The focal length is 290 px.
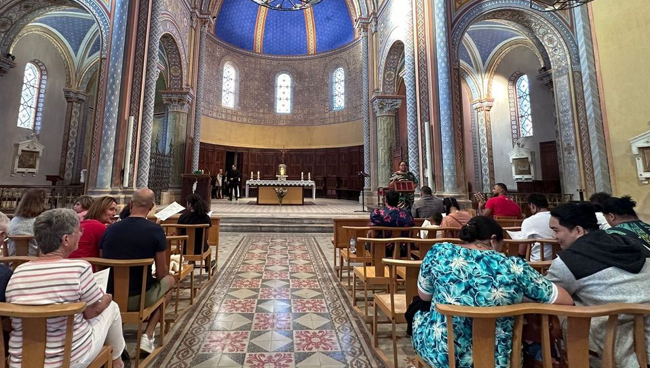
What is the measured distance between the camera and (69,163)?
38.7ft

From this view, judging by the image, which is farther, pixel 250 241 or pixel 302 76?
pixel 302 76

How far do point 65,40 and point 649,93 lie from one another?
1853 centimetres

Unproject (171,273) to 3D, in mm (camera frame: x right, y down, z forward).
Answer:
(-1595, 928, 2804)

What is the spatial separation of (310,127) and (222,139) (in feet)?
17.4

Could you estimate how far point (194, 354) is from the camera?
2.13 metres

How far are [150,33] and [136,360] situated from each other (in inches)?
353

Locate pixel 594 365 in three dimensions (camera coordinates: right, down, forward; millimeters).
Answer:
(1446, 995, 1668)

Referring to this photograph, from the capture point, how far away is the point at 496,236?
5.45 feet

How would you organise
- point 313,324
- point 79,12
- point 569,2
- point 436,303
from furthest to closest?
point 79,12 → point 569,2 → point 313,324 → point 436,303

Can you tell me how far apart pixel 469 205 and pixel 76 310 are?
8173 millimetres

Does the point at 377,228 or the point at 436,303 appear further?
the point at 377,228

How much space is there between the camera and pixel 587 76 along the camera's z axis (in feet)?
26.0

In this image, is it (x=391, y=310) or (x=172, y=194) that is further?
(x=172, y=194)

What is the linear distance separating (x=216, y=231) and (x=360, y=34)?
46.1ft

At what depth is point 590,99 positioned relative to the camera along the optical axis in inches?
306

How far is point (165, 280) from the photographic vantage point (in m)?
2.26

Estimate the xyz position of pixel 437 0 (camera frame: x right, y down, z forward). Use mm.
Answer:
(2984, -4944, 8588)

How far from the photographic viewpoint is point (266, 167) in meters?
17.5

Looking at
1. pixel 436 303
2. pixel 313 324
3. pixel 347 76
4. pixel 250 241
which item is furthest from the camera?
pixel 347 76

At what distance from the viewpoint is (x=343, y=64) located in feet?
57.0

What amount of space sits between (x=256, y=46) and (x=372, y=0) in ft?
24.5

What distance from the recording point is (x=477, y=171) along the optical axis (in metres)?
14.3
